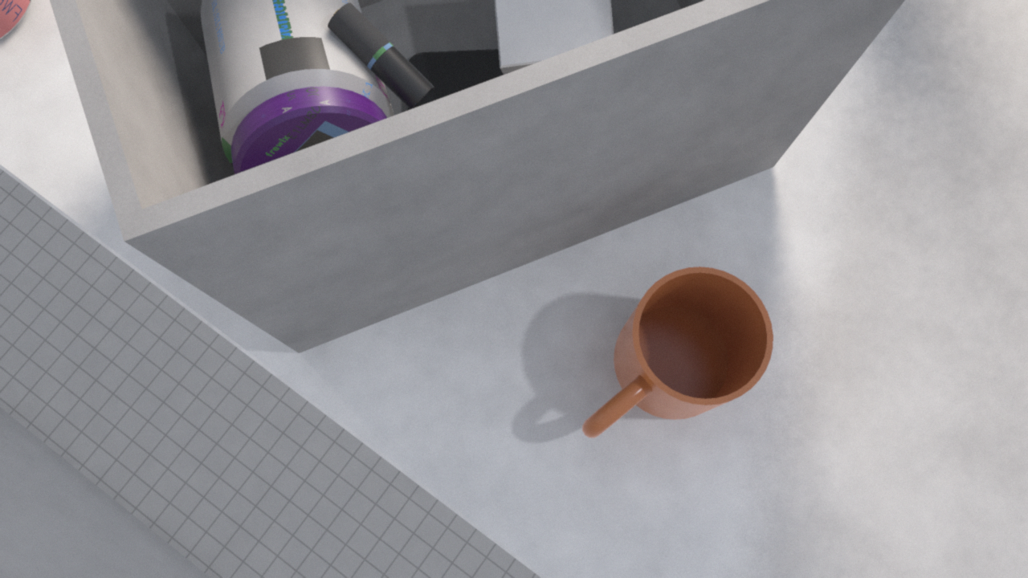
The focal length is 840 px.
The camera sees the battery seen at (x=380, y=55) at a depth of thirty-six centimetres.
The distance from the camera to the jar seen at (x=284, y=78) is thirty-four centimetres.
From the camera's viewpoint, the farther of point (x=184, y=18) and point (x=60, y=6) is point (x=184, y=18).
